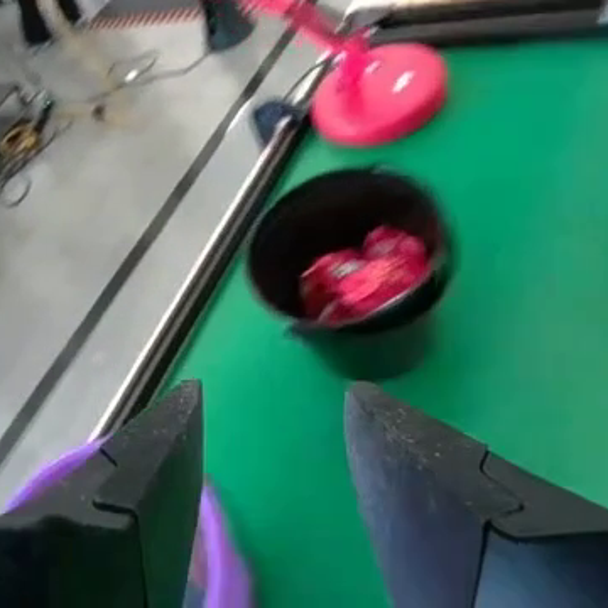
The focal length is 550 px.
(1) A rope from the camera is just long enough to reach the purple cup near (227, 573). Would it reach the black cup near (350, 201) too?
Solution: no
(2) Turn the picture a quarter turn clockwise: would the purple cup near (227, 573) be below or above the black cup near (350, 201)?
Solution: above
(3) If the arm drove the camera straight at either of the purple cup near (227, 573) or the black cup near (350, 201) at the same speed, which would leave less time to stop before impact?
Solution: the purple cup
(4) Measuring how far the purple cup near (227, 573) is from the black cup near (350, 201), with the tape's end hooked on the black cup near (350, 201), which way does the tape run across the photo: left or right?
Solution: left
